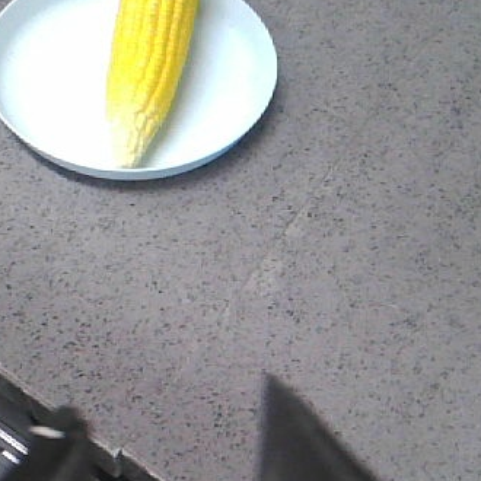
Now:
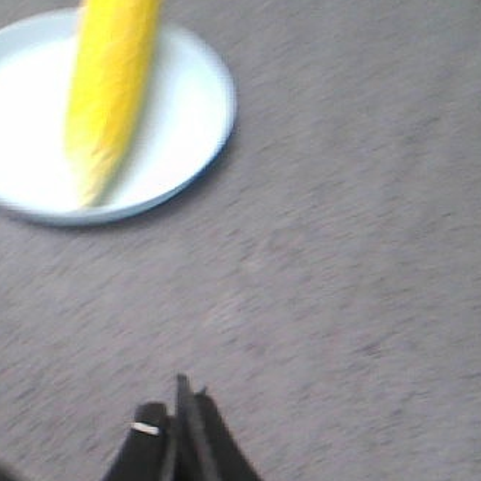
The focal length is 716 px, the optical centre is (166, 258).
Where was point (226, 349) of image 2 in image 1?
[266, 314]
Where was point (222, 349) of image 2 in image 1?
[262, 313]
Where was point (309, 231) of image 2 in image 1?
[354, 199]
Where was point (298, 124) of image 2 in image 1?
[347, 88]
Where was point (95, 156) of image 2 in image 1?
[138, 116]
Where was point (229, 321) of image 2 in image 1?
[270, 286]
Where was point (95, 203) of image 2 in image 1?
[139, 161]
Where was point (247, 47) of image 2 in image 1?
[298, 5]
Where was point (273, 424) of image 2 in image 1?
[310, 391]
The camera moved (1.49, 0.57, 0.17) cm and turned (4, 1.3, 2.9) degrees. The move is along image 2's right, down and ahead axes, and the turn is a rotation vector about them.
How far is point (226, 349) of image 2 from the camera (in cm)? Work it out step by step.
In image 1: (266, 314)
Lens distortion: small
Without the rotation = (266, 314) rotated by (-4, -1.3, -2.9) degrees = (254, 360)
Shift in x = 254 − 226 = 28 px
Pixels from centre = 254 − 166 = 88 px
Depth = (focal length × move right − pixels from centre × move ahead) ÷ shift = (716 × 1.49 − 88 × 0.17) ÷ 28 = (1066.84 − 14.96) ÷ 28 = 1051.88 ÷ 28 = 37.6 cm
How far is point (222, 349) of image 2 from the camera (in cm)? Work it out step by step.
In image 1: (262, 313)
Lens distortion: small
Without the rotation = (262, 313) rotated by (-4, -1.3, -2.9) degrees = (250, 359)
Shift in x = 250 − 222 = 28 px
Pixels from centre = 250 − 166 = 84 px
Depth = (focal length × move right − pixels from centre × move ahead) ÷ shift = (716 × 1.49 − 84 × 0.17) ÷ 28 = (1066.84 − 14.28) ÷ 28 = 1052.56 ÷ 28 = 37.6 cm
